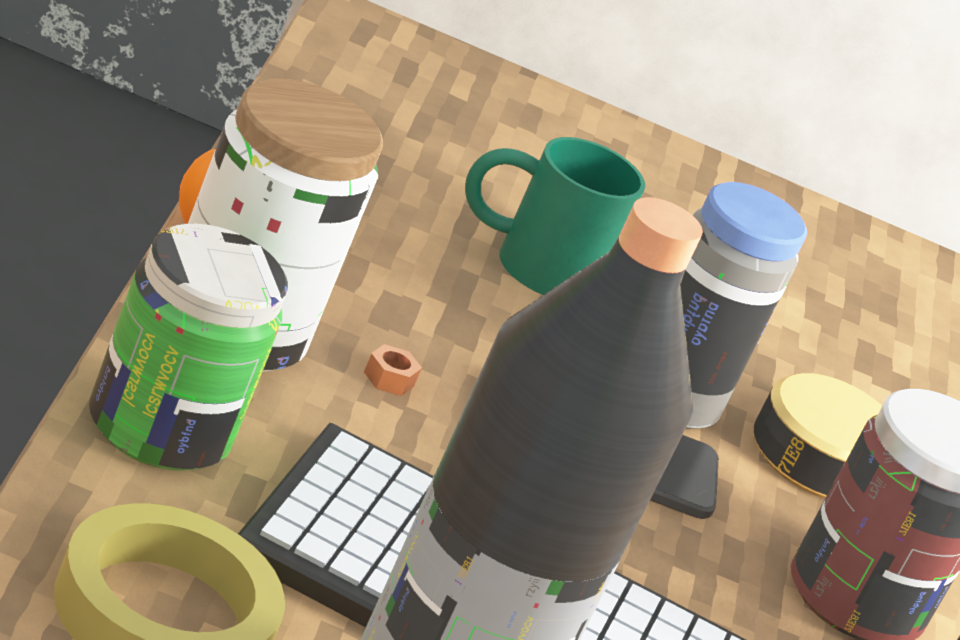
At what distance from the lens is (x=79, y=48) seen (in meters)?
3.378

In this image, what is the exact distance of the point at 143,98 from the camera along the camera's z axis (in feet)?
11.150

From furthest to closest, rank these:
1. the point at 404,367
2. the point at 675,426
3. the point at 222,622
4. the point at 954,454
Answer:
the point at 404,367, the point at 954,454, the point at 222,622, the point at 675,426

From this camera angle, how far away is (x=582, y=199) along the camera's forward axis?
164.8 cm

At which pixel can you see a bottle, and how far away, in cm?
(554, 451), 112.9 cm

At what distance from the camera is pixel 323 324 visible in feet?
5.132

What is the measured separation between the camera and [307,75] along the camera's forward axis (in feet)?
5.930

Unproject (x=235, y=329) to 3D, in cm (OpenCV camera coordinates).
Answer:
(-11.9, 0.5, 135.5)

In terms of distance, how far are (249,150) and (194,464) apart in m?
0.167

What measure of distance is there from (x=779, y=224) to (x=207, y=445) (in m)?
0.367

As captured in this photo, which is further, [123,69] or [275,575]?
[123,69]

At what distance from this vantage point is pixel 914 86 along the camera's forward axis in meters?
1.894

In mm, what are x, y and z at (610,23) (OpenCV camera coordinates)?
(90, -204, 1911)

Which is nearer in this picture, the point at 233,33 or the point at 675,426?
the point at 675,426

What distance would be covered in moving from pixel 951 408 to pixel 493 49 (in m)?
0.560

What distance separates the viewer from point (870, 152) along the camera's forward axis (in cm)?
192.2

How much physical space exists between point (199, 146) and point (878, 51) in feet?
5.210

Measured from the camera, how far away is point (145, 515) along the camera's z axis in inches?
51.94
